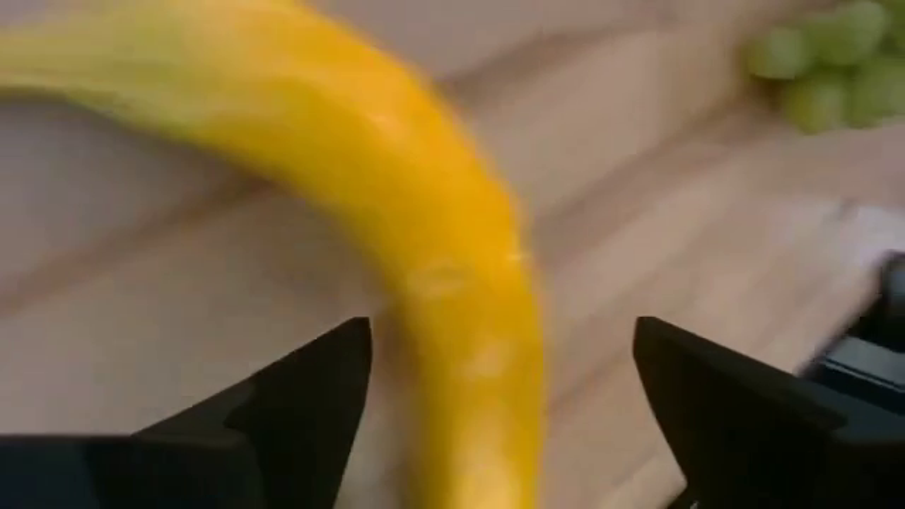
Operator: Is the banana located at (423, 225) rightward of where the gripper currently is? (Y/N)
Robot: N
